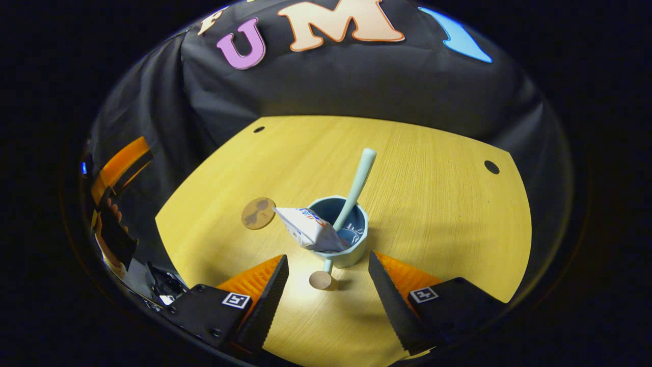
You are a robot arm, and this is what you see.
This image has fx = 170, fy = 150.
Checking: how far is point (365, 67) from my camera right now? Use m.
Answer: The depth is 0.361 m.
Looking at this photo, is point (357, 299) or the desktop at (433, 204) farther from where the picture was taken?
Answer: The desktop at (433, 204), it's more distant.
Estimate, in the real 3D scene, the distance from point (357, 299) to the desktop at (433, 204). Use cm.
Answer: That's roughly 21.9 cm.
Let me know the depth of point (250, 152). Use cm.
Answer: About 49.6 cm.
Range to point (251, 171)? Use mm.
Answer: 422 mm, roughly.
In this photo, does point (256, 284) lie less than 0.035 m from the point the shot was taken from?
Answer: No
